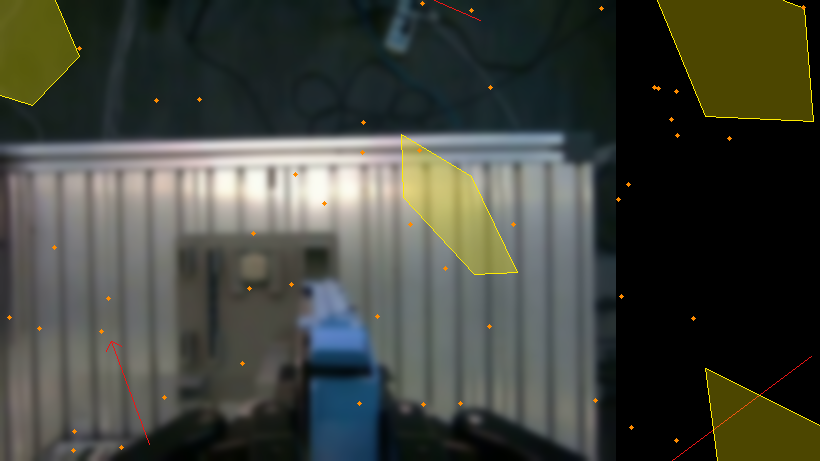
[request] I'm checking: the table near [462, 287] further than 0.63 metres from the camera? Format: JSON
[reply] {"estimate": false}
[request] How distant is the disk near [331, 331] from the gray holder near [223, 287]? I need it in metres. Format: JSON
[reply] {"estimate_m": 0.375}
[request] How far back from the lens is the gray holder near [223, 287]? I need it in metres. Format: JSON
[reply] {"estimate_m": 0.488}
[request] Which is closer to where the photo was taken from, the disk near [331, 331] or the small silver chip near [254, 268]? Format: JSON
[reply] {"estimate": "disk"}
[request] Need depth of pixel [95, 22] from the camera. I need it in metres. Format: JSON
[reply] {"estimate_m": 1.342}
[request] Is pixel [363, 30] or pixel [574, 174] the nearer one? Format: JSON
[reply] {"estimate": "pixel [574, 174]"}
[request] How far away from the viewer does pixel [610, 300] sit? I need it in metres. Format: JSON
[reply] {"estimate_m": 0.911}
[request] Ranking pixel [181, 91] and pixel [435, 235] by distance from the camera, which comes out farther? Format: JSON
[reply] {"estimate": "pixel [181, 91]"}
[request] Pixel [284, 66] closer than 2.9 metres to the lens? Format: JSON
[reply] {"estimate": true}
